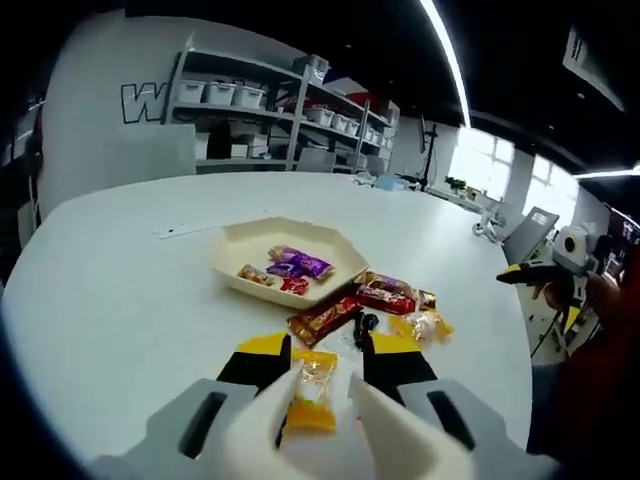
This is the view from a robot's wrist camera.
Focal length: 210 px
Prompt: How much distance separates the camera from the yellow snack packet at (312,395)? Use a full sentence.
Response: The estimated depth of the yellow snack packet at (312,395) from the camera is 13 cm.

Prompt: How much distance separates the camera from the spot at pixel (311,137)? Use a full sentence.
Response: The estimated depth of the spot at pixel (311,137) from the camera is 320 cm.

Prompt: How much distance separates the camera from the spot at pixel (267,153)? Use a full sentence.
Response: The estimated depth of the spot at pixel (267,153) from the camera is 239 cm.

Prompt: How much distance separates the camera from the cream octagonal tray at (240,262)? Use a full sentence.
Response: The estimated depth of the cream octagonal tray at (240,262) from the camera is 27 cm.

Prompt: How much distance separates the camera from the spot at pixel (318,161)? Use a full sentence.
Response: The estimated depth of the spot at pixel (318,161) from the camera is 245 cm.

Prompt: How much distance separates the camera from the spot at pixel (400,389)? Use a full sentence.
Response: The estimated depth of the spot at pixel (400,389) from the camera is 5 cm.

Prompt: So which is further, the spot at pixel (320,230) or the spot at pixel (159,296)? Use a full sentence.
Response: Given the spot at pixel (320,230) and the spot at pixel (159,296), the farther one from the lens is the spot at pixel (320,230).

